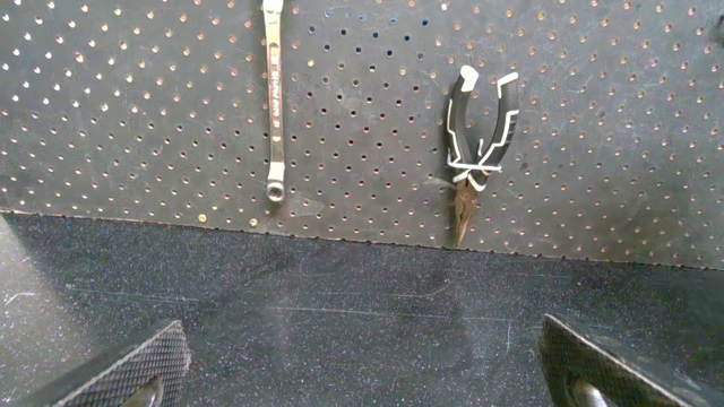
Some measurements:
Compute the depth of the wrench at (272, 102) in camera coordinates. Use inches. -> 12.3 in
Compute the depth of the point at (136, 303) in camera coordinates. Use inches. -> 11.3 in
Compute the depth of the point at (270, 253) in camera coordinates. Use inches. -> 13.8 in
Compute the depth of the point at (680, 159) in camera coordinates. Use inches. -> 13.2 in
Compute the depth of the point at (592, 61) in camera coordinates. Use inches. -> 11.8 in
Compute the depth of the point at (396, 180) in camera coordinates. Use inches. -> 13.8 in
